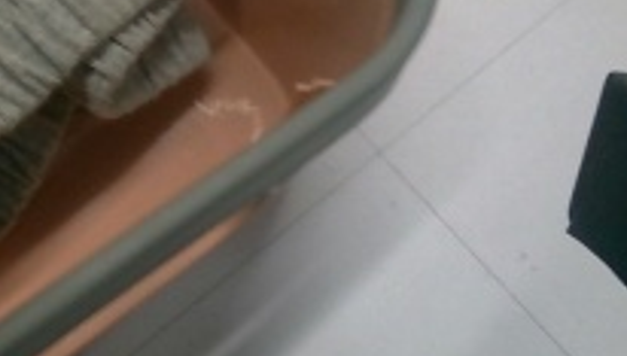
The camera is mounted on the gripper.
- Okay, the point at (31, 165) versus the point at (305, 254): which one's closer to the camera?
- Comparing the point at (31, 165) and the point at (305, 254), the smaller distance from the camera belongs to the point at (31, 165).
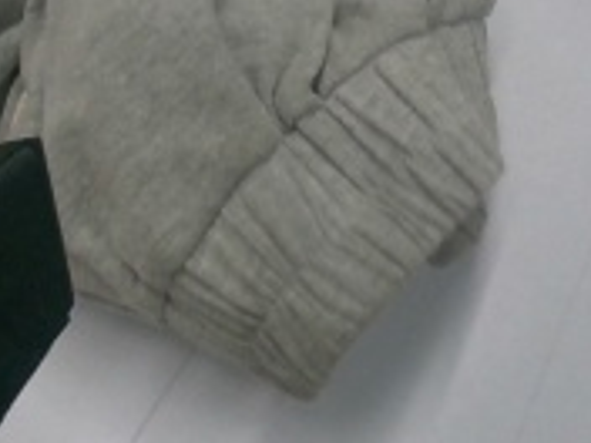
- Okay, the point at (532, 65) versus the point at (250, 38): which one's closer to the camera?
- Comparing the point at (532, 65) and the point at (250, 38), the smaller distance from the camera belongs to the point at (250, 38).
